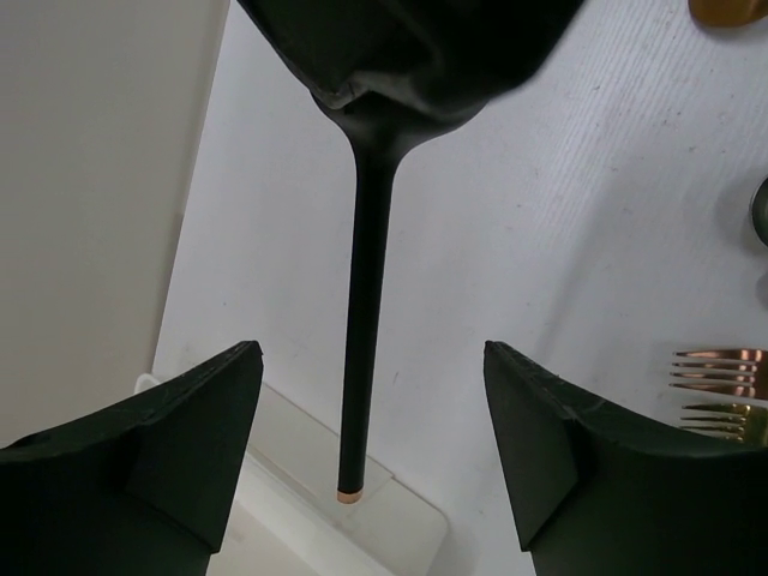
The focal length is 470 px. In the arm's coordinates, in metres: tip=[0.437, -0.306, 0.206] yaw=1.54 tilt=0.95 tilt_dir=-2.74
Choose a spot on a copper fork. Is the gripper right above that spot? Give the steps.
Copper fork: at (735, 372)
Where the gripper would land: (522, 304)
Gap right in the picture ~ 0.115 m
Gap up in the picture ~ -0.033 m
Picture right, in the arm's axes = (cos(yaw), sin(yaw)) = (cos(1.54), sin(1.54)) = (0.031, 1.000)
Picture up, in the arm's axes = (-sin(yaw), cos(yaw)) = (-1.000, 0.031)
Move = gap right * picture right + gap up * picture up = 0.115 * (0.031, 1.000) + (-0.033) * (-1.000, 0.031) = (0.037, 0.114) m
Target = tip + move = (0.437, -0.306) + (0.037, 0.114) = (0.474, -0.192) m
Distance to move = sqrt(0.037**2 + 0.114**2) = 0.120 m
Lined up (within 0.02 m)? 0.120 >= 0.02, so no
